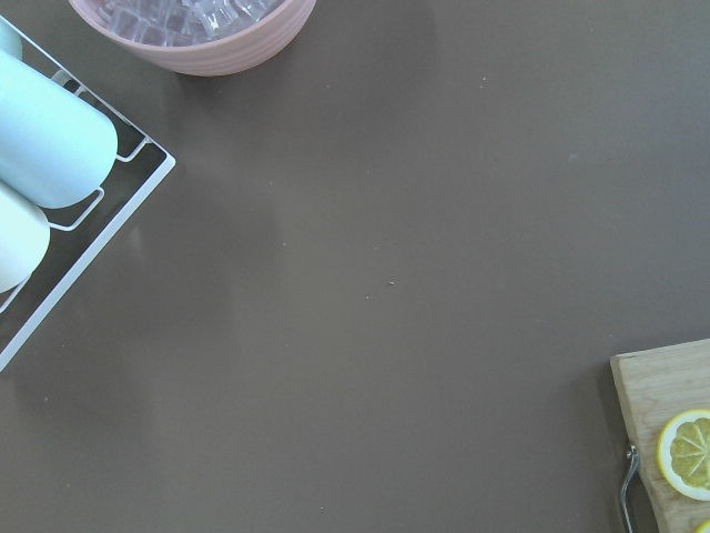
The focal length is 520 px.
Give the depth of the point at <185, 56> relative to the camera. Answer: Maybe 0.347 m.
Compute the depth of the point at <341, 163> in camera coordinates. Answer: About 0.418 m.
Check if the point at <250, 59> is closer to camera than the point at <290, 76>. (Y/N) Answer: Y
